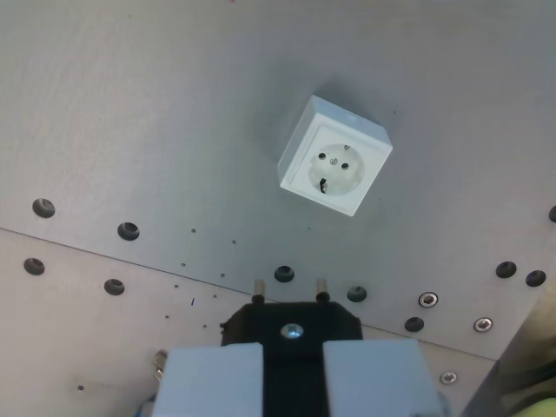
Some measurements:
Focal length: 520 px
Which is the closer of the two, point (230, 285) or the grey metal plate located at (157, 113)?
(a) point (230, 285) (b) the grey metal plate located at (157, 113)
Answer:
b
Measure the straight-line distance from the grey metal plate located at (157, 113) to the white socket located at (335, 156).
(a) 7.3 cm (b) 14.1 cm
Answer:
b
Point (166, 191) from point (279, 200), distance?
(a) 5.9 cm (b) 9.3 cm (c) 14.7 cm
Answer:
b
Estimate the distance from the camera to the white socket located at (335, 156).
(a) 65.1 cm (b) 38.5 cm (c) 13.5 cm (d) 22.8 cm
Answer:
b
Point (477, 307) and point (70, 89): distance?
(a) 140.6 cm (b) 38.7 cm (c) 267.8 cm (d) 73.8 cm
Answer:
b
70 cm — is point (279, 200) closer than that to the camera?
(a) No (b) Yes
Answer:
b
